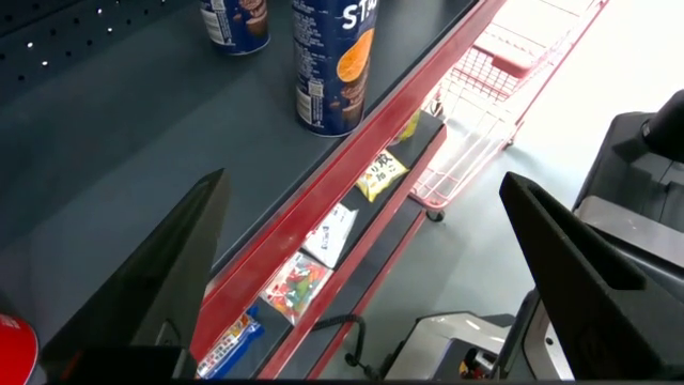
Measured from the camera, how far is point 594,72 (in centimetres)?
185.8

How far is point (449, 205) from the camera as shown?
1392mm

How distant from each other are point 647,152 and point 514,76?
1.151ft

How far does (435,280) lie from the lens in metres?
1.247

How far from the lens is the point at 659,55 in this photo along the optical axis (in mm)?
1910

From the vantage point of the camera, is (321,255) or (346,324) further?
(346,324)

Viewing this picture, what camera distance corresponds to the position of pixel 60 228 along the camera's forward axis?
281mm

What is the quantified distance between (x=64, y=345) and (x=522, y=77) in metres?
0.876

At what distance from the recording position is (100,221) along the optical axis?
0.285 metres

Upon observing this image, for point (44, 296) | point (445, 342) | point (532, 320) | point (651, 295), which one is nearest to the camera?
point (651, 295)

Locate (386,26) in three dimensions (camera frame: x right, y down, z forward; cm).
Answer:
(5.8, -21.8, 44.3)

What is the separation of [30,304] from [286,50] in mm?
334

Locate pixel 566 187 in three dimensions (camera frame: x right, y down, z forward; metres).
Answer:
(0.972, -0.046, 1.497)

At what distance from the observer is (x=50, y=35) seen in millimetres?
348

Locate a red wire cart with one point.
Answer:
[502,95]

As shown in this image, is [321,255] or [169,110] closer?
[169,110]

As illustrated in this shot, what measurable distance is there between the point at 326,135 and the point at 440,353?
0.822 meters

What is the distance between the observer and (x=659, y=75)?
185.9 cm
